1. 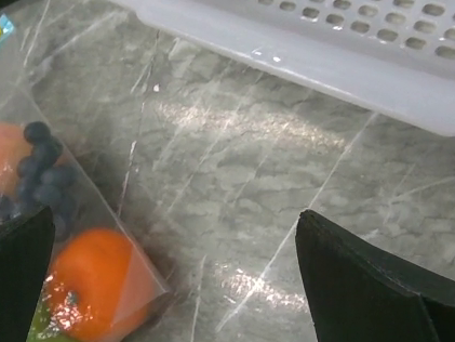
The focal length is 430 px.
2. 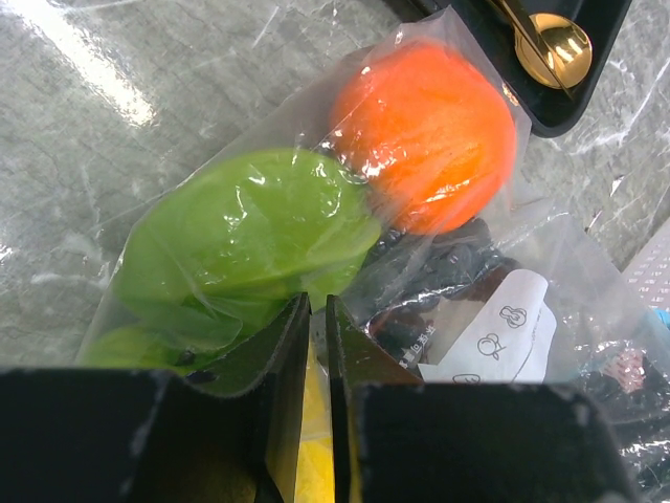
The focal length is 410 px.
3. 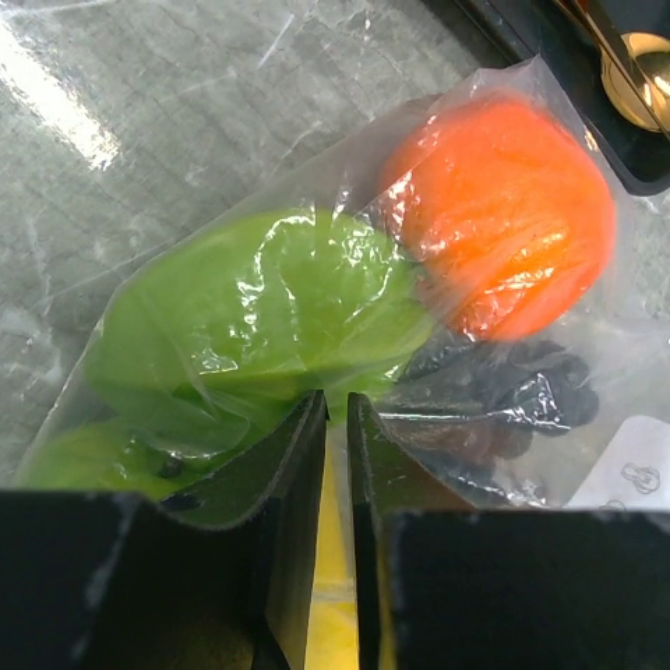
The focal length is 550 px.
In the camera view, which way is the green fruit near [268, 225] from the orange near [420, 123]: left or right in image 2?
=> left
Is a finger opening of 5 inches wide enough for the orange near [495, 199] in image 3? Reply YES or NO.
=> YES
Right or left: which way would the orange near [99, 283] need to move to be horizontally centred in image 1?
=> right
